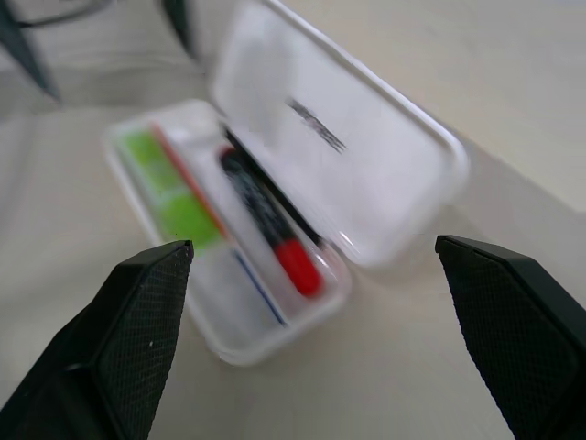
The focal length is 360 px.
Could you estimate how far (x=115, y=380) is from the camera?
0.059 meters

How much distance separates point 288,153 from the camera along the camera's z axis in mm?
260

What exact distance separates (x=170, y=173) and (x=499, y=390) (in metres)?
0.230

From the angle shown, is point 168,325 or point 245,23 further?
point 245,23

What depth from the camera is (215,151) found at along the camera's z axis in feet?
0.943

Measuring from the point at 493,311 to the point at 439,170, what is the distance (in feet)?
0.386

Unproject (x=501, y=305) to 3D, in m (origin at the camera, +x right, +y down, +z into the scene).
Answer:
(0.043, 0.017, 0.072)

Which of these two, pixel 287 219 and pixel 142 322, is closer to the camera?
pixel 142 322

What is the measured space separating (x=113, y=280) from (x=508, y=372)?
0.079 meters

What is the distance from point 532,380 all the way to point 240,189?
20.6 centimetres

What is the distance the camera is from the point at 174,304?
8.7cm

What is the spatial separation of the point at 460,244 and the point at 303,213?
159 millimetres

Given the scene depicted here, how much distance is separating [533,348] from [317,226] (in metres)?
0.181

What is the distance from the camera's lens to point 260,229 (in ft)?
0.772

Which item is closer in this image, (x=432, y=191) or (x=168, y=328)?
(x=168, y=328)

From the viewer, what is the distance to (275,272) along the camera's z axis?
227 millimetres

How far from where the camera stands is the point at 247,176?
249mm

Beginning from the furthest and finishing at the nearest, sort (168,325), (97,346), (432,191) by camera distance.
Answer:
(432,191) → (168,325) → (97,346)

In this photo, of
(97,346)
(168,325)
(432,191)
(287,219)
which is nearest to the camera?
(97,346)

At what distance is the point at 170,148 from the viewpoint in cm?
27.5

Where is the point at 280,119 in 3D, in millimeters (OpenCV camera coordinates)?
(-5, -72, 259)

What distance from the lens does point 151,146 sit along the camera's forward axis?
270 millimetres

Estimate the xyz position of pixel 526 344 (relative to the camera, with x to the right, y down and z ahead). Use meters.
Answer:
(0.044, 0.023, 0.065)
